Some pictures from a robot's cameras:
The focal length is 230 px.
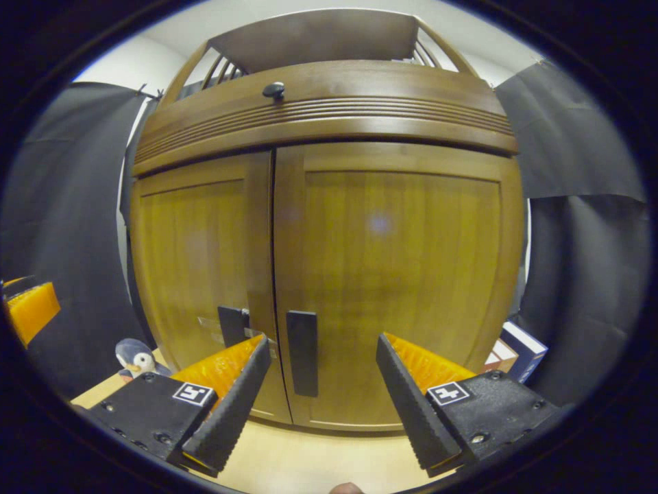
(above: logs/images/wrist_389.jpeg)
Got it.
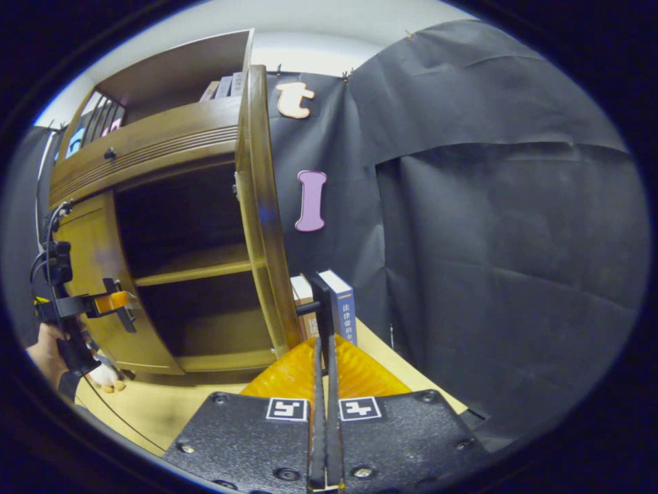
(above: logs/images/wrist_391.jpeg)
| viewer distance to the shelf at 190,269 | 37.9 cm |
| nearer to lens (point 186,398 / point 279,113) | Point 186,398 |
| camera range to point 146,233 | 53.3 cm |
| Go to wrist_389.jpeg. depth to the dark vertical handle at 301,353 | 21.8 cm |
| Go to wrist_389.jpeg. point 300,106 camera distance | 20.5 cm |
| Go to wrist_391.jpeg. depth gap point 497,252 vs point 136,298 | 17.4 cm |
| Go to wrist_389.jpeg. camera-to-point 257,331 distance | 24.8 cm |
